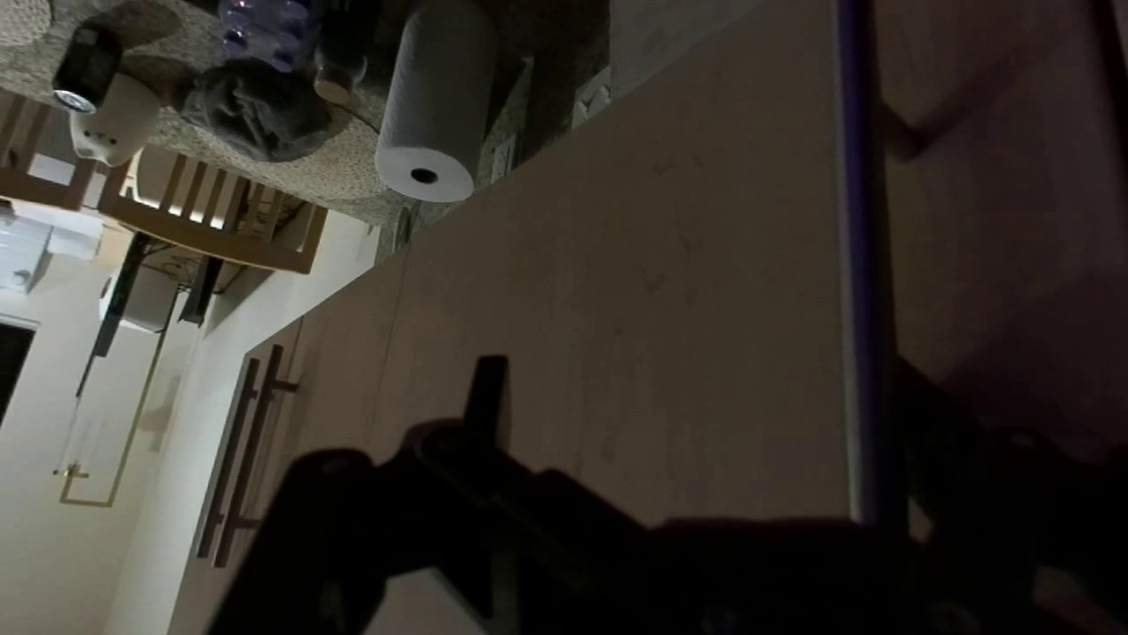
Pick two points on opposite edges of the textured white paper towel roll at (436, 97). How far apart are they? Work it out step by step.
True span ~ 14.8 cm
Opposite edges: (390, 88), (487, 108)
Span in pixels = sqrt((487 - 390)**2 + (108 - 88)**2) = 99 px
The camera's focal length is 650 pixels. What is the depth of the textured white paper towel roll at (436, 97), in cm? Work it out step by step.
Depth = focal length * true span / span in pixels = 650 * 14.8 / 99 = 97.2 cm
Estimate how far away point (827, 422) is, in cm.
17.7
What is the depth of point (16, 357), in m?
3.373
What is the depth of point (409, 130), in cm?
94.3
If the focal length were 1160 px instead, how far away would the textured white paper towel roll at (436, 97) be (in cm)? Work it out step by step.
Depth = focal length * true span / span in pixels = 1160 * 14.8 / 99 = 173.4 cm
